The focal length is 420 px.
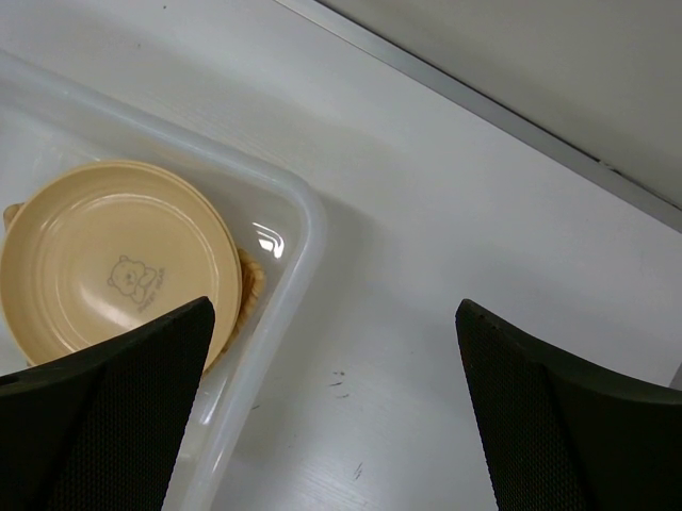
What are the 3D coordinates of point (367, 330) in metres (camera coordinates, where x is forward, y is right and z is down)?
(0.411, 0.016, 0.077)

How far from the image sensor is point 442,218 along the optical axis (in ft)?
1.362

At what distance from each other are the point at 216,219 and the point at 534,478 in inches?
11.68

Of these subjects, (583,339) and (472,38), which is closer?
(472,38)

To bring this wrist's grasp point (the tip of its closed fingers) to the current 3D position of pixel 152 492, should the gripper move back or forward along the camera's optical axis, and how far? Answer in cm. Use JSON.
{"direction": "back", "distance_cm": 4.5}

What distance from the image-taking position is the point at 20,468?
0.064 meters

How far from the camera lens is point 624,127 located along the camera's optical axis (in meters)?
0.387

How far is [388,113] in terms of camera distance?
415 mm

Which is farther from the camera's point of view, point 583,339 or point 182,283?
point 583,339

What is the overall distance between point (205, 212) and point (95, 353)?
0.858 feet

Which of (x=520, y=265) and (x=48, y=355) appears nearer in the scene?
(x=48, y=355)

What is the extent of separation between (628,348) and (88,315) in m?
0.515

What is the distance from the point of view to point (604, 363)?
41.8cm

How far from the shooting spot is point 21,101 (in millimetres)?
387

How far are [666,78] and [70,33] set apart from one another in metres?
0.530

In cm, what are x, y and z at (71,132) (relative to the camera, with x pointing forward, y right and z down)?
(39.5, -26.6, -11.5)

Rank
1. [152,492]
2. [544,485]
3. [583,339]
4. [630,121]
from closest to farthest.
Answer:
[544,485]
[152,492]
[630,121]
[583,339]

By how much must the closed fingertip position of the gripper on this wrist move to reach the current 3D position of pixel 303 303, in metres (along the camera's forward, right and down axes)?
(0.262, -0.041, 0.031)

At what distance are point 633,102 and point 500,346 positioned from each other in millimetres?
359

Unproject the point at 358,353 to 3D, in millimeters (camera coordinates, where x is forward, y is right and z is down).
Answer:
(410, 8, 99)

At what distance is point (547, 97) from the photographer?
40.4 centimetres

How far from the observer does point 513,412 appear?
9.6 centimetres

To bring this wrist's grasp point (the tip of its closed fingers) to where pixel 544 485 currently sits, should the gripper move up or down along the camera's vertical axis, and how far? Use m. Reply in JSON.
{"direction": "down", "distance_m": 0.027}

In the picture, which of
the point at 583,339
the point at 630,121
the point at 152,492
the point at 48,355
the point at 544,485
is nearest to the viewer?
the point at 544,485

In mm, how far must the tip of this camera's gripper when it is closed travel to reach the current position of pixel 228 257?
218

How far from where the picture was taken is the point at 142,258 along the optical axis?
0.361 m

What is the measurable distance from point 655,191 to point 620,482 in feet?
1.605
